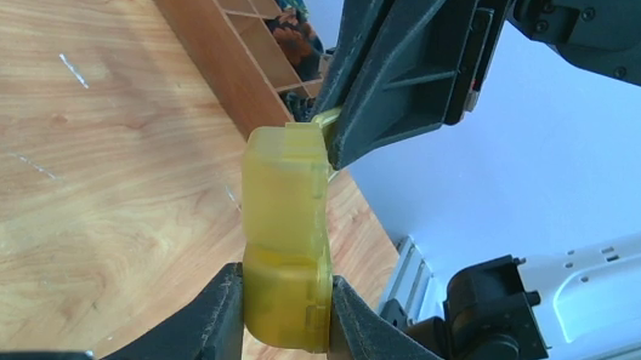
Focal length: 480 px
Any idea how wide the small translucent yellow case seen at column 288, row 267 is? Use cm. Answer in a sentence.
The physical width of the small translucent yellow case seen at column 288, row 267 comes out to 2.0 cm.
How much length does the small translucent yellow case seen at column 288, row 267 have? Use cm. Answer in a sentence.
Tip to tip, the small translucent yellow case seen at column 288, row 267 measures about 6.1 cm.
